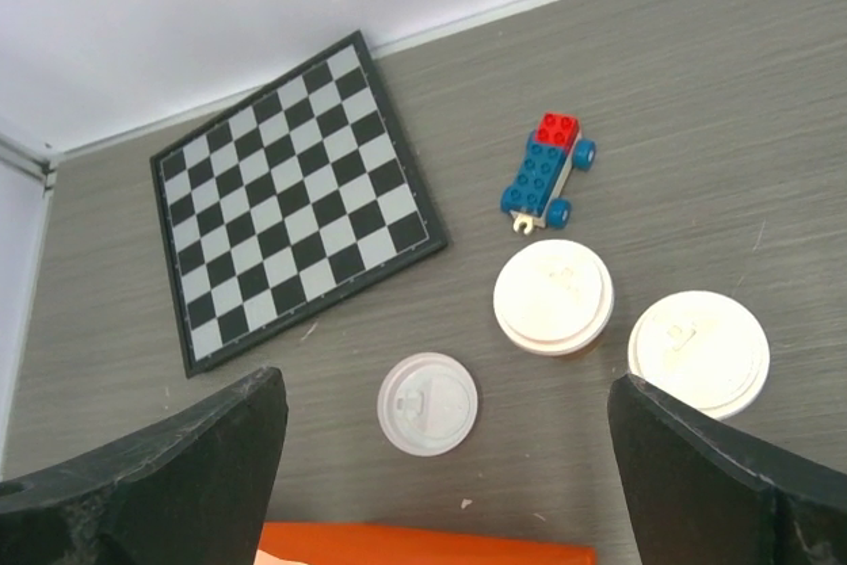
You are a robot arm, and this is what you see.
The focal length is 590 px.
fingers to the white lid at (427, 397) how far 0.396 m
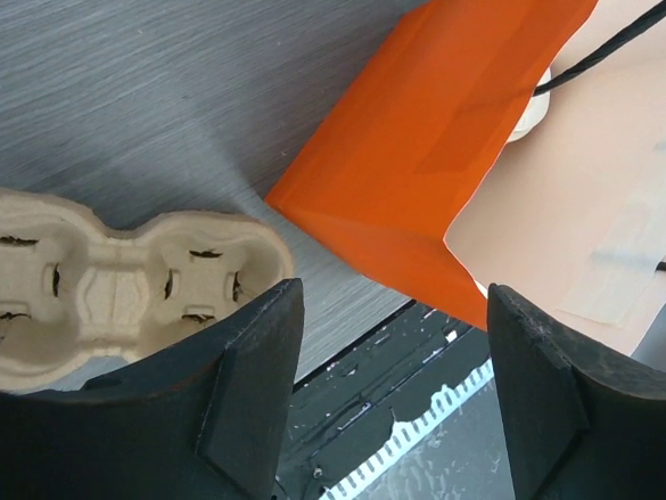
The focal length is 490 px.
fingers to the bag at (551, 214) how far 0.198 m
